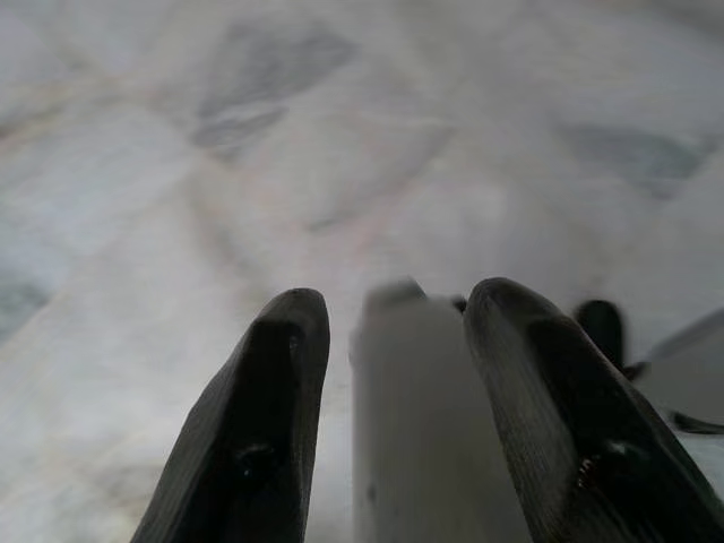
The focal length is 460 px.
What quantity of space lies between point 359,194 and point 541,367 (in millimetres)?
564

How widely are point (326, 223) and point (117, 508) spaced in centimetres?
46.4

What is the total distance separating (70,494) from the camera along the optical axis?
0.606 m

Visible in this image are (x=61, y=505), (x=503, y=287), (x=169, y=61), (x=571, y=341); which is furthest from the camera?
(x=169, y=61)

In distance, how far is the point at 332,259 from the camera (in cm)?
61.4

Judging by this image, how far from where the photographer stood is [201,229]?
639 mm

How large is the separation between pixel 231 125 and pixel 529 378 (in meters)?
0.661

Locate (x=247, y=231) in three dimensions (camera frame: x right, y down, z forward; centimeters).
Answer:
(-16.1, -5.3, 62.6)

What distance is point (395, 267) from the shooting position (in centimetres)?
60.8

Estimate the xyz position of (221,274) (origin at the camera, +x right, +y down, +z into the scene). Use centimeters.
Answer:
(-19.6, 0.5, 62.6)

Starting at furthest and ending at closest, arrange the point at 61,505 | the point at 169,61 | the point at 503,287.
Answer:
the point at 169,61 → the point at 61,505 → the point at 503,287

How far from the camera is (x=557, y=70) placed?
78.2 cm

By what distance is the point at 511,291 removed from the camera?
9.1cm

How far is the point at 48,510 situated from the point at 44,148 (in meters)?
0.555

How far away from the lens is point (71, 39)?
0.779 m

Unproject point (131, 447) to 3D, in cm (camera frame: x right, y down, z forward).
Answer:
(-30.9, 23.3, 60.6)

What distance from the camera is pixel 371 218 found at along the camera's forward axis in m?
0.615

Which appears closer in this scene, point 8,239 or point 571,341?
point 571,341

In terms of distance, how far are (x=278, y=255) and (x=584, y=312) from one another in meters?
0.406

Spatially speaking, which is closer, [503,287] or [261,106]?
[503,287]

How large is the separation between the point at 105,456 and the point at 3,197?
46.7 centimetres

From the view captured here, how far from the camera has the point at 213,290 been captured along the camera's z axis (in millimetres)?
625

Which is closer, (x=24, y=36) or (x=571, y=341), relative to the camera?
(x=571, y=341)
